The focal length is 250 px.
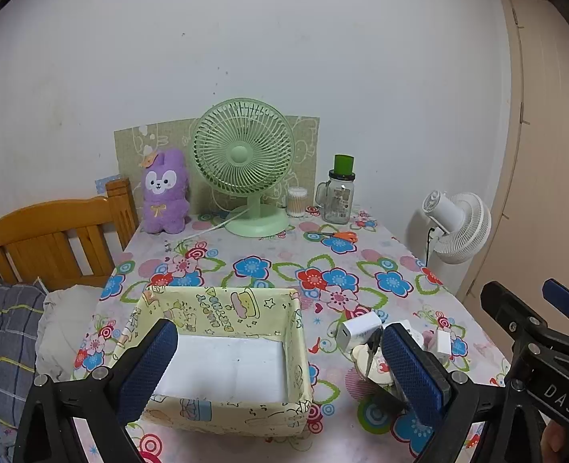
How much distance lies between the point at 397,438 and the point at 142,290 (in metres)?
0.477

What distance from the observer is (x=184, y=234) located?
1.949 feet

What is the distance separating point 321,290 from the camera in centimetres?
42.9

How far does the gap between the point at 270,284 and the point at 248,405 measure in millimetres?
284

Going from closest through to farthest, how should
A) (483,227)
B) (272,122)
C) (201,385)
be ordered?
(201,385), (272,122), (483,227)

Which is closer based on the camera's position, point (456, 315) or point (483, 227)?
point (456, 315)

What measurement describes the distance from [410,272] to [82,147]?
0.933 metres

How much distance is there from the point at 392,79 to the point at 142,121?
30.23 inches

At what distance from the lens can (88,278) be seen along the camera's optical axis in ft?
2.159

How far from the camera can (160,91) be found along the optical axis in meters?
0.521

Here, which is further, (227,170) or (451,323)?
(227,170)

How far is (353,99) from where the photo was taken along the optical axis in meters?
0.653

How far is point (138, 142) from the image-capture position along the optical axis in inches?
22.28

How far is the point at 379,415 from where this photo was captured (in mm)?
220

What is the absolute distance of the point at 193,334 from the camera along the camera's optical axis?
1.001ft

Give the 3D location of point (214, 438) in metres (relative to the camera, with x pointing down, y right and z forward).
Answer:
(0.226, -0.077, 0.191)

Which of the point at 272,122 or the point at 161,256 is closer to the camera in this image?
the point at 272,122

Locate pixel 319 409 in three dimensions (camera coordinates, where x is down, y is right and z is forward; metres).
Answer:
(0.209, 0.043, 0.233)

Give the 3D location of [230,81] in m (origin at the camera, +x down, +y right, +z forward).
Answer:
(-0.404, -0.140, 0.561)

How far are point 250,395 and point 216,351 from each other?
0.081 meters

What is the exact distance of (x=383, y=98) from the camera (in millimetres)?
666

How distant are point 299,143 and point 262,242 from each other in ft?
1.058

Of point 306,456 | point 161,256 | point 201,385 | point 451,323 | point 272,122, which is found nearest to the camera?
point 306,456
